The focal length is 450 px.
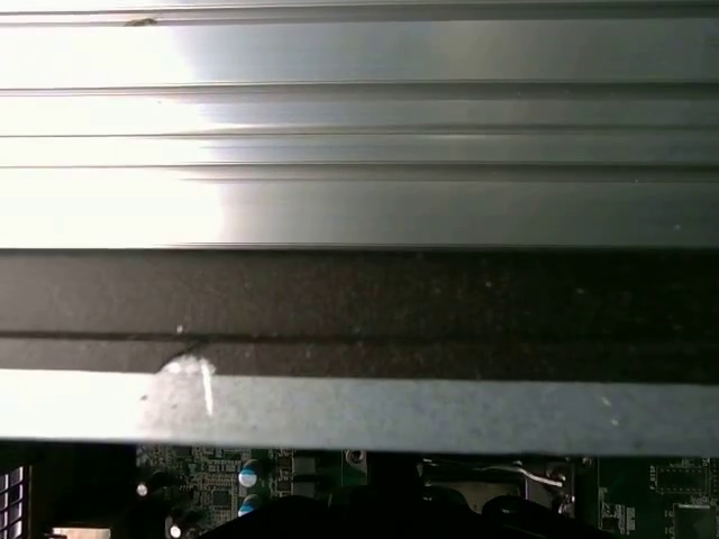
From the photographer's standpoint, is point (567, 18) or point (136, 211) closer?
point (567, 18)

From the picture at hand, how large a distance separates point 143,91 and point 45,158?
0.212ft

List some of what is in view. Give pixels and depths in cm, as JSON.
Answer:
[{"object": "ridged case wall", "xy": [360, 135], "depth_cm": 22.7}]

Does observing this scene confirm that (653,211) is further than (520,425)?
Yes

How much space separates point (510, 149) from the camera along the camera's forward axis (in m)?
0.224

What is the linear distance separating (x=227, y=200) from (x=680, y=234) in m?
0.234

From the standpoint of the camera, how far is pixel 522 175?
22.6 centimetres

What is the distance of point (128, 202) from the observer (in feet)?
0.777

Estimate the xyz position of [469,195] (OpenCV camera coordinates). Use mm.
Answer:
(56, -41, 228)

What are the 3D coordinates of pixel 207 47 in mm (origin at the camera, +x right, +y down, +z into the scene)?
(-78, -116, 224)

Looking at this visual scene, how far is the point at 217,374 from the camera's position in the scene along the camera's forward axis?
4.2 cm

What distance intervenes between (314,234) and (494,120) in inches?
4.30

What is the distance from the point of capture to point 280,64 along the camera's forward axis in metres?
0.222

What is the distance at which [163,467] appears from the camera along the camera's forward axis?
191mm

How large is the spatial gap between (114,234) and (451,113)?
191 mm

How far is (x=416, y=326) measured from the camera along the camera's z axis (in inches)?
1.58

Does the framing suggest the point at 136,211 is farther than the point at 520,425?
Yes

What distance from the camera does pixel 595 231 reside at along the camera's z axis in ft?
0.745
